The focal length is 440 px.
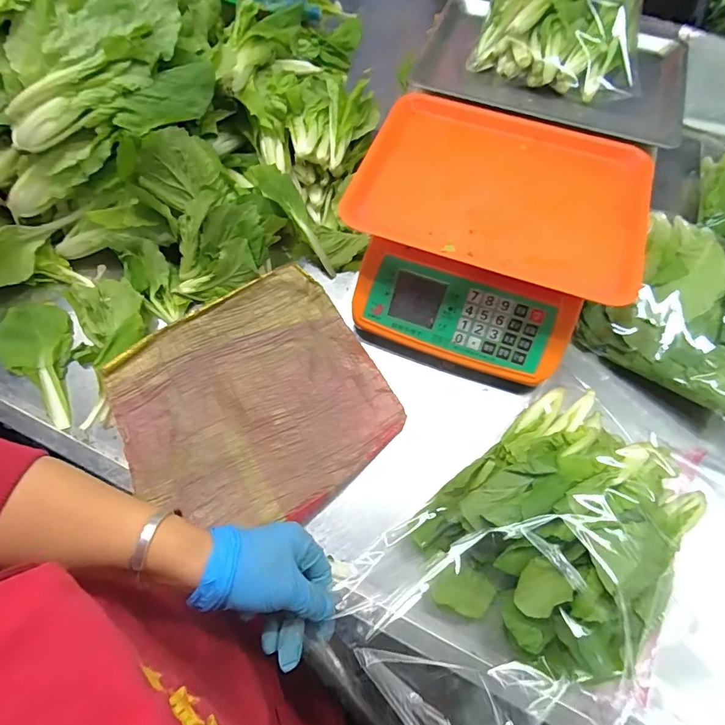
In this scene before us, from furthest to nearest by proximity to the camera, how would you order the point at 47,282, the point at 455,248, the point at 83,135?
the point at 47,282 > the point at 83,135 > the point at 455,248

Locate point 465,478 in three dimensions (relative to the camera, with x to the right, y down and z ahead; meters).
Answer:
(0.094, 0.107, 0.400)

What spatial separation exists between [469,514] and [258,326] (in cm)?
31.5

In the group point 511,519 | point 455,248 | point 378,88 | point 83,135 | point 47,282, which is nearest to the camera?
point 511,519

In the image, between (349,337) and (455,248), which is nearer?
(455,248)

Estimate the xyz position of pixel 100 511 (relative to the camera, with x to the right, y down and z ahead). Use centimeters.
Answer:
(-17.6, 10.0, 29.3)

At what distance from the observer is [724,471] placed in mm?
444

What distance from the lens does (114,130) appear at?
48.9cm

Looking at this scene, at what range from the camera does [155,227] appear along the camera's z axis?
1.710 ft

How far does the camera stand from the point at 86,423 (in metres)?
0.467

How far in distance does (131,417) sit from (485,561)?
38.4 cm

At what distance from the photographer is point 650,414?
20.04 inches

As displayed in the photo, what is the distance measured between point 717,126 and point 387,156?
54.3 centimetres

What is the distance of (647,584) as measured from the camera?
346 millimetres

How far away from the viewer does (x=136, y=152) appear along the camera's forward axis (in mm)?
473

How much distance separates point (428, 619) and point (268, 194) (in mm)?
495

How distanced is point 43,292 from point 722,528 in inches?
31.67

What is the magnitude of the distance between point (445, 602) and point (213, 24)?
2.544ft

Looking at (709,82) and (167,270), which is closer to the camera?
(167,270)

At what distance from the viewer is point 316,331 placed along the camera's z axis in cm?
52.1

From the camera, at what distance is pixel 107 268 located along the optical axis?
0.563 meters

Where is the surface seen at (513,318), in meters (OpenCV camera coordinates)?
(0.158, -0.047, 0.459)

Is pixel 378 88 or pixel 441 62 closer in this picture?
pixel 441 62
